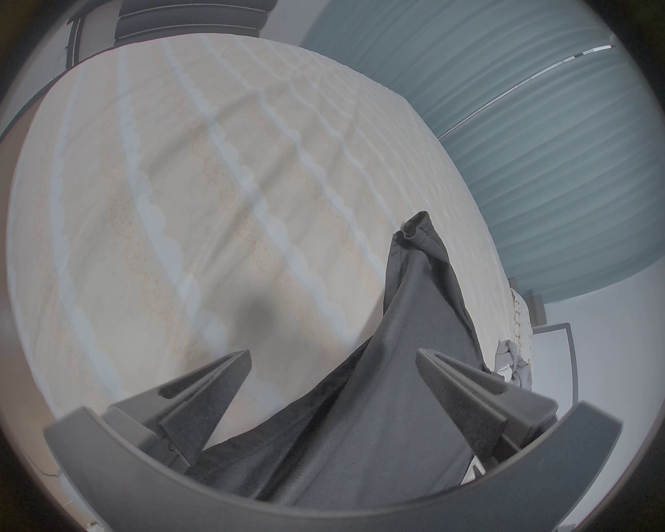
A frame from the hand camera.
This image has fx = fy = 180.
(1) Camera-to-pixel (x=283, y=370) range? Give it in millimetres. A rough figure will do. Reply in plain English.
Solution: As far as I can tell, pixel (x=283, y=370) is 109 mm from the camera.
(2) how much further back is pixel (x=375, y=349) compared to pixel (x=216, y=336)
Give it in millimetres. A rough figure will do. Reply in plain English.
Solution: Seen from the camera, pixel (x=375, y=349) lies further off than pixel (x=216, y=336) by about 46 mm.
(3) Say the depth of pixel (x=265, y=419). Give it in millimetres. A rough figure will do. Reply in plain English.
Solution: The distance between the lens and pixel (x=265, y=419) is 91 mm.
